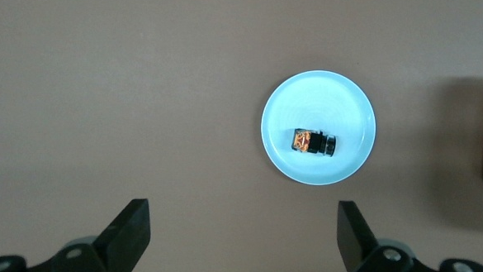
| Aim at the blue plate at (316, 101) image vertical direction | up |
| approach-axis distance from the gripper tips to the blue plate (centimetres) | 37.3 |
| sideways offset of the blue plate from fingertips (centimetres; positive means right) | 9.8 |
